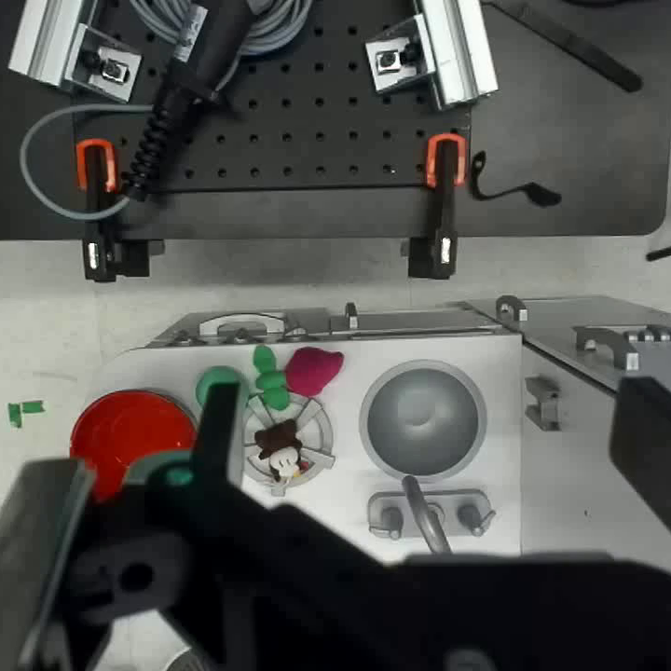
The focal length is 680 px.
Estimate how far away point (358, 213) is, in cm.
76.4
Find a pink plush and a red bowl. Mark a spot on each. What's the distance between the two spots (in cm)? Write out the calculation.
Pink plush: pixel (314, 364), depth: about 85.0 cm
Red bowl: pixel (132, 425), depth: about 87.4 cm
Offset in the image plane: about 24.5 cm
Depth offset = 87.4 - 85.0 = 2.4 cm
Total distance = sqrt(offset in the image plane^2 + depth offset^2) = sqrt(24.5^2 + 2.4^2) = 24.6 cm
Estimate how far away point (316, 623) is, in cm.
8.0
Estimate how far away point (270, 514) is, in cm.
9.6
